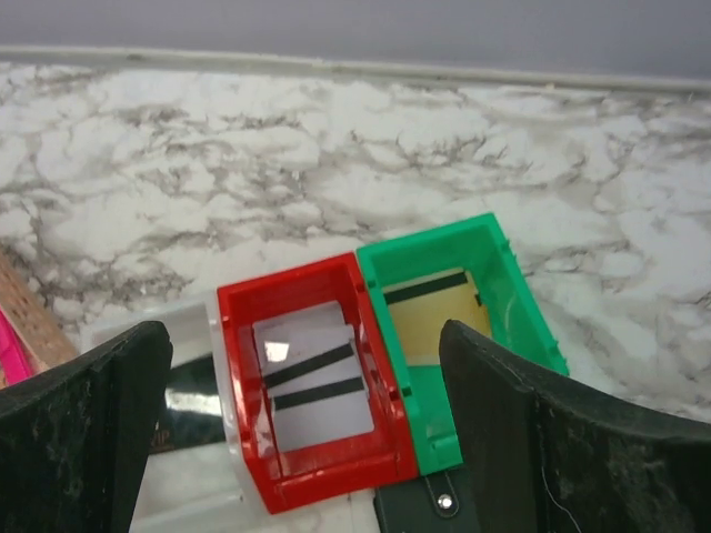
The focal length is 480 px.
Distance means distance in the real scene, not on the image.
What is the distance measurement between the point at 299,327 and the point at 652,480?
407 mm

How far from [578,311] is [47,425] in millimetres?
454

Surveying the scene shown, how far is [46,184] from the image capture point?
0.550 meters

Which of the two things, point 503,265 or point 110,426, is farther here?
point 503,265

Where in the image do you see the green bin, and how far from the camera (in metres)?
(502, 279), 0.401 metres

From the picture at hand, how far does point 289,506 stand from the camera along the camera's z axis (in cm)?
36.6

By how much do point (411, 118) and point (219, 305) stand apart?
316mm

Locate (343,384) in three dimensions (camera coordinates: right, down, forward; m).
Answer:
(-0.011, 0.105, 0.430)

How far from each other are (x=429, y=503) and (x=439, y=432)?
5.7cm

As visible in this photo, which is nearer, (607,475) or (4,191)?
(607,475)

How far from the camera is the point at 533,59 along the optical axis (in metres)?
0.564

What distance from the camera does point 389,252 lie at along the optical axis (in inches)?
15.86

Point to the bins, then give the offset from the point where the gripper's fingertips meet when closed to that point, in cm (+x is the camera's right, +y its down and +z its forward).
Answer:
[301,350], offset (-3.4, 5.8, 29.5)

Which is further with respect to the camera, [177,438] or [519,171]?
[519,171]

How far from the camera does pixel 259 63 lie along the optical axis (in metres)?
0.608

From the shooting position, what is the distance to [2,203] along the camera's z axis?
1.779ft

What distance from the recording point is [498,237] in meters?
0.401

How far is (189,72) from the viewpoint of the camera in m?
0.610

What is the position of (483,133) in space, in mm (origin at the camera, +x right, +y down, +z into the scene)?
(140, -146, 542)
